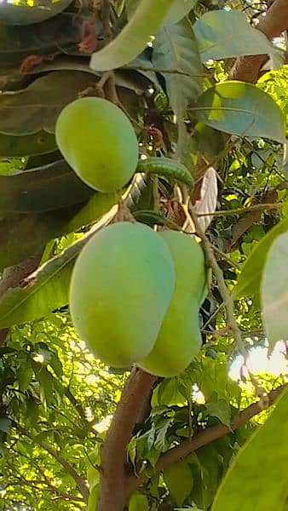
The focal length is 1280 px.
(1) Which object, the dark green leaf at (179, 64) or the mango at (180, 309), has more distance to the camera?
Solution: the dark green leaf
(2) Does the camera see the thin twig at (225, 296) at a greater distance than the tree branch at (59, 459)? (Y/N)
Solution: N
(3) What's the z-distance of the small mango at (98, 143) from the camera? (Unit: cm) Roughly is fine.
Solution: 91 cm
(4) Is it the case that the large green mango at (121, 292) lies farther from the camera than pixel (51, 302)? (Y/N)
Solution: N
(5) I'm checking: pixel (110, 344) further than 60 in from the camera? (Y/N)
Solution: N
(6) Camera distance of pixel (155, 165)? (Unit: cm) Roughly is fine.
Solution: 97 cm
